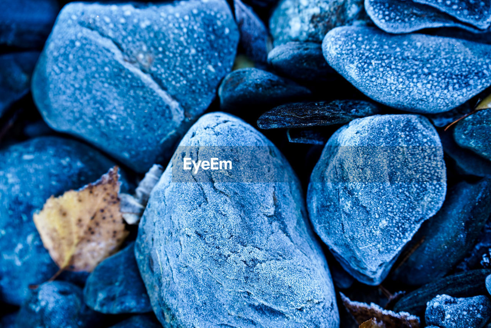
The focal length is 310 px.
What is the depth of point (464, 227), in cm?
11.3
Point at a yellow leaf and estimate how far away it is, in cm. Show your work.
Location: (83, 224)
Endpoints: (53, 259), (119, 182)
Size in the image = sqrt((119 - 53)^2 + (259 - 182)^2) = 101 px
Actual size: about 4.5 cm
Depth = focal length * actual size / size in the image = 310 * 4.5 / 101 = 13.8 cm
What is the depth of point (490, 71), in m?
0.105
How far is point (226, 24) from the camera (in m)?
0.133
